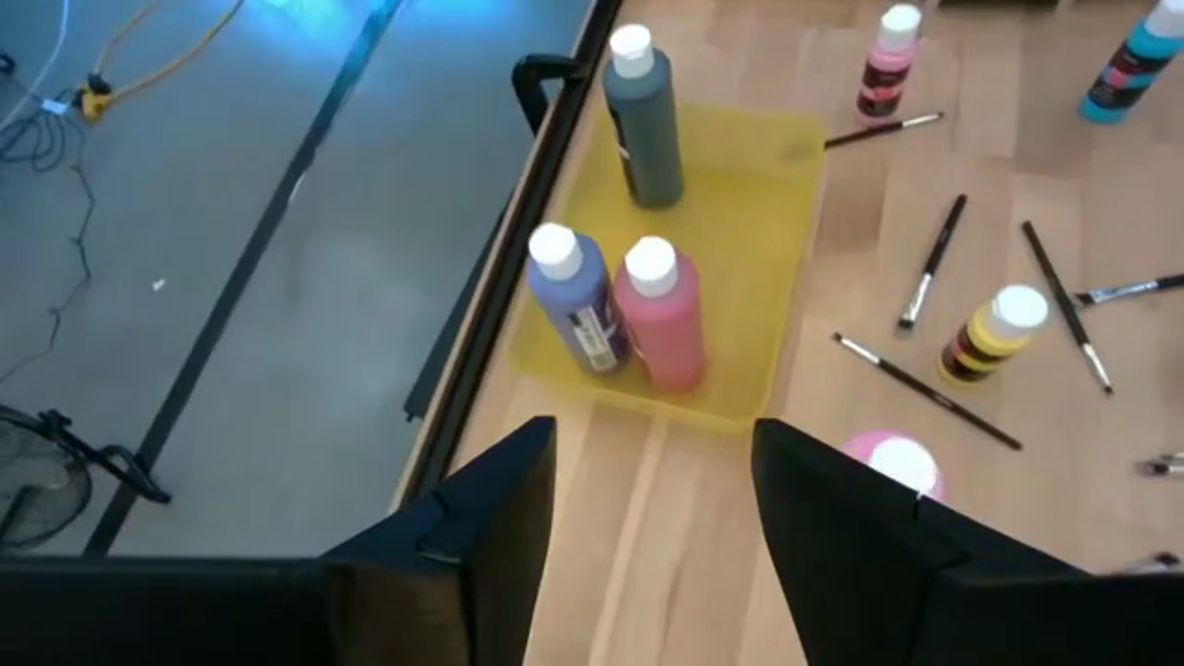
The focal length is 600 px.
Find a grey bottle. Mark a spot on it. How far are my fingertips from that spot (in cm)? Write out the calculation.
Where the fingertips would meet: pixel (653, 444), depth: about 11.0 cm
Grey bottle: pixel (639, 86), depth: about 40.9 cm
Forward = object depth - fingertip depth = 40.9 - 11.0 = 29.9 cm
Right of the fingertips: about 1.8 cm
Down from the fingertips: about -19.3 cm
Total distance = sqrt(forward^2 + right^2 + down^2) = sqrt(29.9^2 + 1.8^2 + (-19.3)^2) = 35.6 cm
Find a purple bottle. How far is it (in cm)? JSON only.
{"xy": [565, 265], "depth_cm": 34.4}
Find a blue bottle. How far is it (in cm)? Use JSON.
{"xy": [1144, 54], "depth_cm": 42.6}
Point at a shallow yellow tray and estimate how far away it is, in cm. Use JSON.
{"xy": [737, 222], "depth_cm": 51.3}
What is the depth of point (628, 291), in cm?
34.4
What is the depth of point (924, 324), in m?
0.446
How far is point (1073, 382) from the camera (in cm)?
41.0
